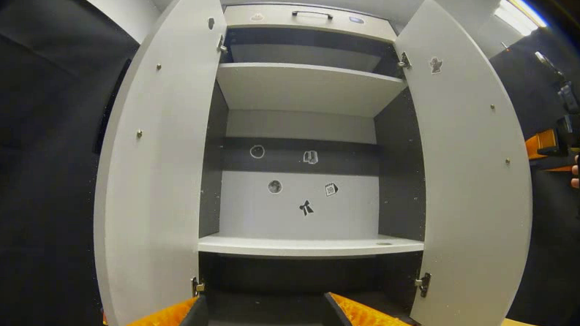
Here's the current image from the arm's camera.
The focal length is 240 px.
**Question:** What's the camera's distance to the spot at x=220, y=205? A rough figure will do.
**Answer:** ~63 centimeters

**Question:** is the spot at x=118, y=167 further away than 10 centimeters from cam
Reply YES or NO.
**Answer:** YES

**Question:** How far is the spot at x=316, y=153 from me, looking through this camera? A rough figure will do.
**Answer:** ~68 centimeters

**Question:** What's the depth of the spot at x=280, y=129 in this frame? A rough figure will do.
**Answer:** ~69 centimeters

